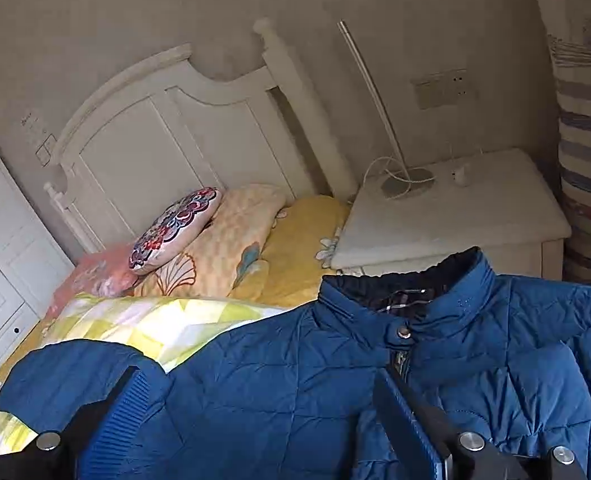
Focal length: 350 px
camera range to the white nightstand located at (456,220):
0.677 m
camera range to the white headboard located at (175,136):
1.125 m
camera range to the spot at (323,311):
0.361 m
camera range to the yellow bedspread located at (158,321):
0.490 m
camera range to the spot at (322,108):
0.950 m
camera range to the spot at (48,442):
0.058 m
